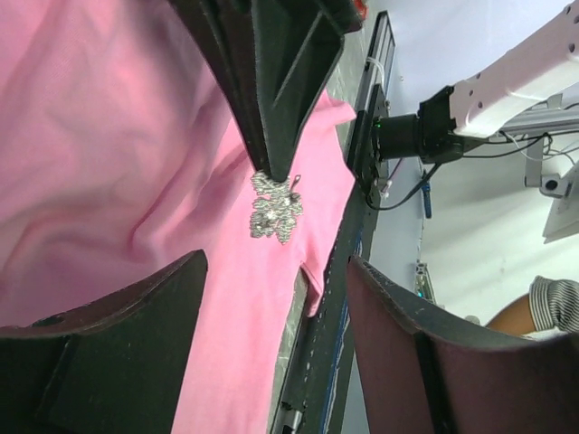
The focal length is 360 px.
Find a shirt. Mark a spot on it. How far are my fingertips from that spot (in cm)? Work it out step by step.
Where the fingertips would meet: at (274, 261), depth ≈ 14.9 cm
Shirt: at (554, 298), depth ≈ 79.1 cm
Ahead = object depth − fingertip depth = 79.1 − 14.9 = 64.2 cm
Right of the fingertips ≈ 60.7 cm
Down from the fingertips ≈ 16.2 cm
Distance = √(ahead² + right² + down²) = √(64.2² + 60.7² + 16.2²) = 89.8 cm
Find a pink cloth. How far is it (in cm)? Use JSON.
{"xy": [125, 167], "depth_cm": 16.4}
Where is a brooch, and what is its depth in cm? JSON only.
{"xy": [278, 208], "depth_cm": 17.1}
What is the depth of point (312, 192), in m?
0.35
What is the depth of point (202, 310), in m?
0.21
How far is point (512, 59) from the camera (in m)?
0.35
